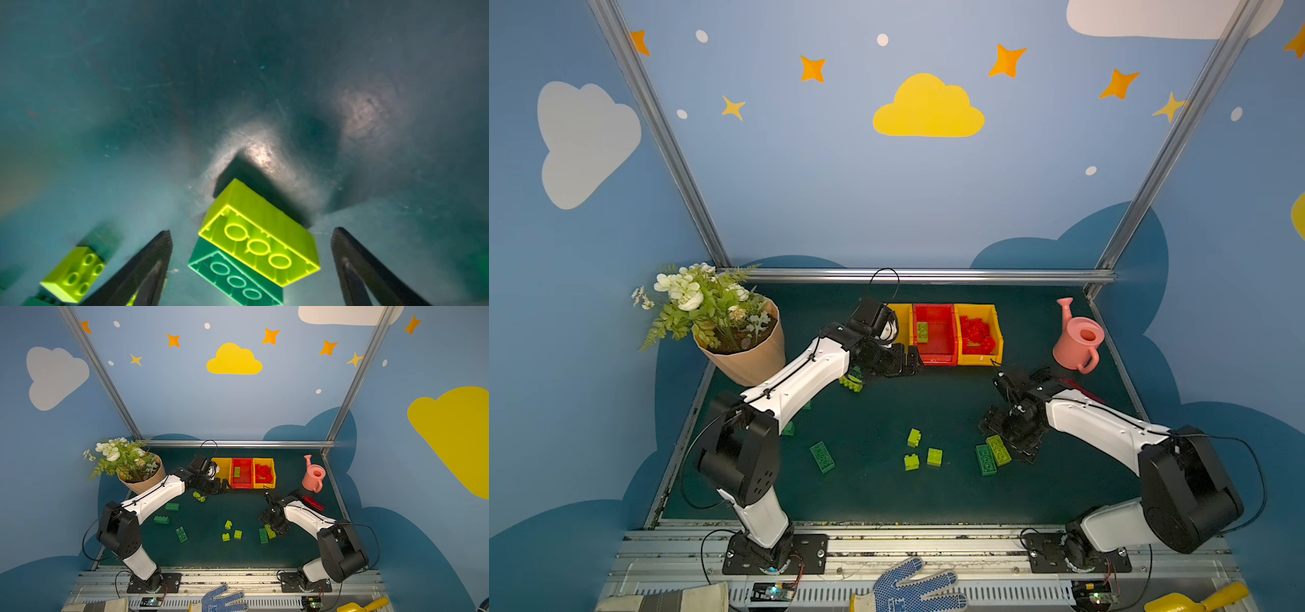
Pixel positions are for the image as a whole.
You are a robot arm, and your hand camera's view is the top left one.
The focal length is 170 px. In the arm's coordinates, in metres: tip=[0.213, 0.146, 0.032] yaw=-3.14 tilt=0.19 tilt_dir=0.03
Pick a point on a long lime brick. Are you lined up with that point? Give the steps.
Long lime brick: pixel (264, 209)
Going straight down, the gripper lands at: (244, 235)
Offset right in the image ≈ 0.010 m
Offset up in the image ≈ 0.011 m
Image right, in the arm's axes = (cos(yaw), sin(yaw)) = (cos(-3.14), sin(-3.14)) = (-1.000, -0.002)
Image up, in the arm's axes = (-sin(yaw), cos(yaw)) = (0.002, -1.000)
Move = offset right × image right + offset up × image up = 0.010 × (-1.000, -0.002) + 0.011 × (0.002, -1.000) = (-0.010, -0.011) m
Target = tip + move = (0.213, 0.146) + (-0.010, -0.011) = (0.203, 0.135) m
Length of the move = √((-0.010)² + (-0.011)²) = 0.015 m
Lined up (within 0.02 m)? 0.015 < 0.02, so yes
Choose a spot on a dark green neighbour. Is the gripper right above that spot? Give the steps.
Dark green neighbour: pixel (234, 282)
Going straight down, the gripper lands at: (244, 235)
Offset right in the image ≈ -0.006 m
Offset up in the image ≈ -0.049 m
Image right, in the arm's axes = (cos(yaw), sin(yaw)) = (cos(-3.14), sin(-3.14)) = (-1.000, -0.002)
Image up, in the arm's axes = (-sin(yaw), cos(yaw)) = (0.002, -1.000)
Move = offset right × image right + offset up × image up = -0.006 × (-1.000, -0.002) + (-0.049) × (0.002, -1.000) = (0.006, 0.049) m
Target = tip + move = (0.213, 0.146) + (0.006, 0.049) = (0.219, 0.195) m
Length of the move = √(0.006² + 0.049²) = 0.049 m
Lined up (within 0.02 m)? 0.049 ≥ 0.02, so no
